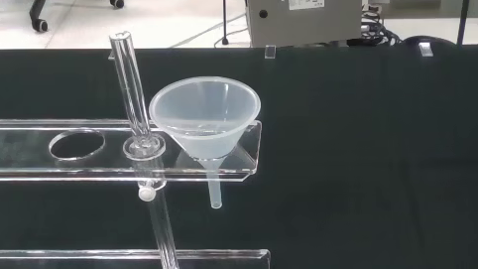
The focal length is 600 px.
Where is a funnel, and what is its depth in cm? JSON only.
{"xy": [207, 111], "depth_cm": 52.8}
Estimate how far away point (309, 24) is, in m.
2.231
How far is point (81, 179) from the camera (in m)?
0.499
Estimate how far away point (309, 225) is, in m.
0.717
